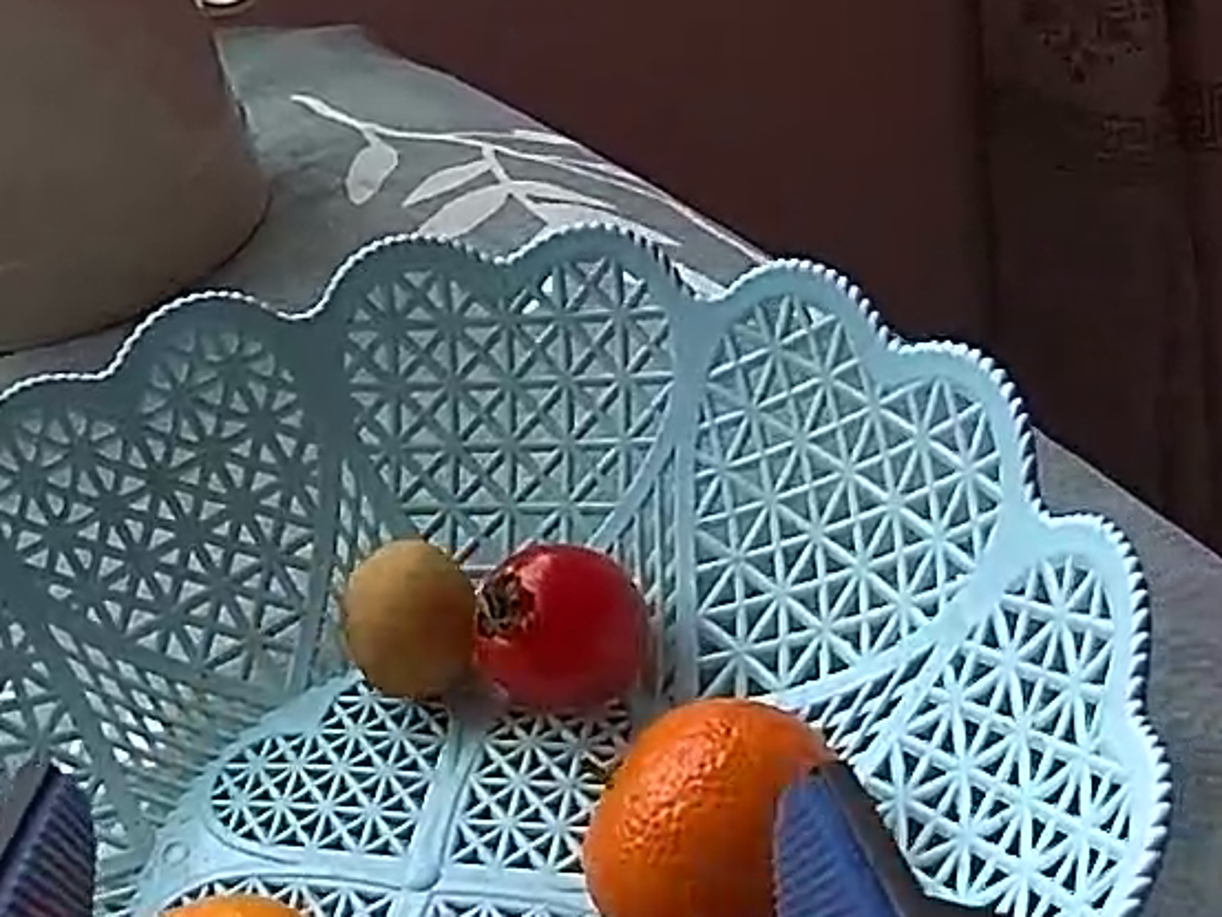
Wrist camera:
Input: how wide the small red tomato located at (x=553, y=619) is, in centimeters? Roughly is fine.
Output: Around 3 cm, I'd say.
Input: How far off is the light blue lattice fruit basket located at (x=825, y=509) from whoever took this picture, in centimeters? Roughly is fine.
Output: Around 22 cm.
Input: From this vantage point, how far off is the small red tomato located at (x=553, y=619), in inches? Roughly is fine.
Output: Approximately 9 in.
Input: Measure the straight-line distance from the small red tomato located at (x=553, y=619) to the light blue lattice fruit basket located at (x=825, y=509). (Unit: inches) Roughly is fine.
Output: Roughly 2 in in a straight line.
